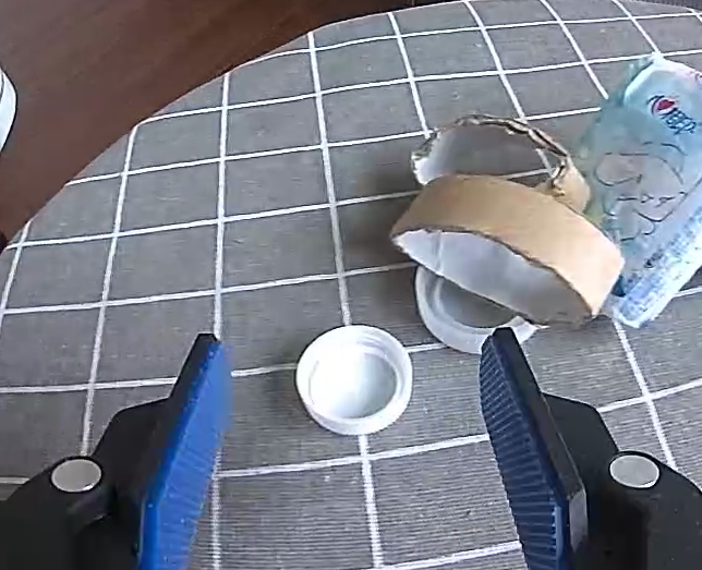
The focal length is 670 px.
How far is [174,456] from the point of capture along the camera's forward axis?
0.090m

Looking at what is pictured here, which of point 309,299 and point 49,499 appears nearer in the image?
point 49,499

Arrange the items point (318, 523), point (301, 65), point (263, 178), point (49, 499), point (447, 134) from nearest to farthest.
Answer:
point (49, 499)
point (318, 523)
point (447, 134)
point (263, 178)
point (301, 65)

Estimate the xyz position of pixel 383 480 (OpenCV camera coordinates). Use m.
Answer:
(0.008, 0.052, 0.174)

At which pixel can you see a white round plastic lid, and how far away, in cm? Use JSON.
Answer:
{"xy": [452, 314], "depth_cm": 19.9}

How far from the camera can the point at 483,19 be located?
11.83 inches

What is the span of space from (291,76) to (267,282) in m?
0.114

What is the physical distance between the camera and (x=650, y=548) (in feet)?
0.220

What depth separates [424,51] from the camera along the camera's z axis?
11.34 inches

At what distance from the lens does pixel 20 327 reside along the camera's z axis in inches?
8.39

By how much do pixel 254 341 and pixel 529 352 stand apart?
83mm

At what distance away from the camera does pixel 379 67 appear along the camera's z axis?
0.284 m

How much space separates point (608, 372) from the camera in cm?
18.6

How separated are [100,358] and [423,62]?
0.184 metres

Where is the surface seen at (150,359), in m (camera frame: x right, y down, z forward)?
(-0.062, 0.024, 0.204)

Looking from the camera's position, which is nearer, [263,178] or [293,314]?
[293,314]

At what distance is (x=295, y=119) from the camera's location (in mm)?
270

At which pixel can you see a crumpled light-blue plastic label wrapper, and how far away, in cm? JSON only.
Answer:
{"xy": [677, 188], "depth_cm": 17.0}

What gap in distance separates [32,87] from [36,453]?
1335mm
